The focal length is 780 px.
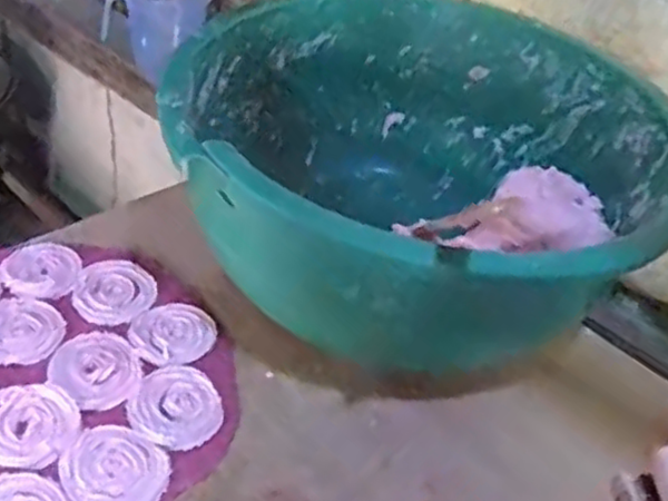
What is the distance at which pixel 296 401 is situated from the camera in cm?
65.6

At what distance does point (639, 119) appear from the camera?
75.9 cm

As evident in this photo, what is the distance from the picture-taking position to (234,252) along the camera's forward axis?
0.671 meters

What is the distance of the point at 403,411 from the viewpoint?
0.677 metres

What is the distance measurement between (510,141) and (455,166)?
0.068 m

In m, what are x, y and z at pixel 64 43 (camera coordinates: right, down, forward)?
(-0.499, -0.383, 1.386)

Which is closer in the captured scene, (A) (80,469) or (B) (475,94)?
(A) (80,469)

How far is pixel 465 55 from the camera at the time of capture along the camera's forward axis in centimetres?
87.4

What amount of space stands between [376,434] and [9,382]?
1.004ft

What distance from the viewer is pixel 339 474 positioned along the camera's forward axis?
60.8 centimetres

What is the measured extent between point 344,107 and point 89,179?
2.582ft

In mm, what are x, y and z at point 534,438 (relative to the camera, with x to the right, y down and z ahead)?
(163, 155, 675)

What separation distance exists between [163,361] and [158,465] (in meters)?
0.102

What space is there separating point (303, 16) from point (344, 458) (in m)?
0.457

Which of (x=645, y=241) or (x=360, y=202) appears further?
(x=360, y=202)

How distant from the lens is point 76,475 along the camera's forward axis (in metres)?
0.557

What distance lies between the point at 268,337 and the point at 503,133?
0.366 metres

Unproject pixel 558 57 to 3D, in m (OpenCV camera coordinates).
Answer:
(0.225, -0.197, 0.834)

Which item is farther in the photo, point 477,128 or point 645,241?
point 477,128

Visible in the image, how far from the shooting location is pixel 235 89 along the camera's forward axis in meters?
0.812

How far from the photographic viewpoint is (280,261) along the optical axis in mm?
627
